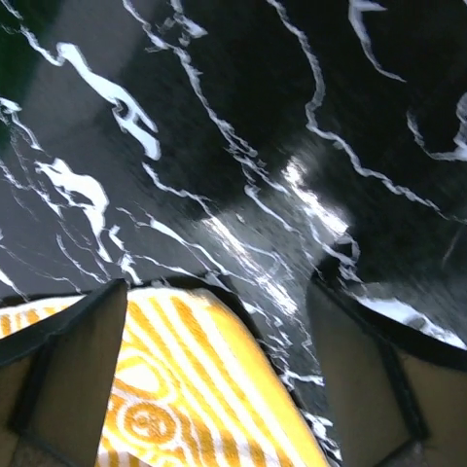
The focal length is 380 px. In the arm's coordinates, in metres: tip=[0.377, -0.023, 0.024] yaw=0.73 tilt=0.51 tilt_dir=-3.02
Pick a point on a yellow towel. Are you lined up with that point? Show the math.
Yellow towel: at (198, 398)
Going straight down, the gripper lands at: (233, 263)
Error right in the image ≈ -0.020 m
Error up in the image ≈ -0.107 m
Image right, in the arm's axes = (cos(yaw), sin(yaw)) = (cos(0.73), sin(0.73)) = (0.745, 0.667)
Image up, in the arm's axes = (-sin(yaw), cos(yaw)) = (-0.667, 0.745)
Move = error right × image right + error up × image up = -0.020 × (0.745, 0.667) + (-0.107) × (-0.667, 0.745) = (0.056, -0.093) m
Goal = tip + move = (0.377, -0.023) + (0.056, -0.093) = (0.433, -0.116) m
Distance to move = √(0.056² + (-0.093)²) = 0.109 m
Lined up (within 0.02 m)? 0.109 ≥ 0.02, so no
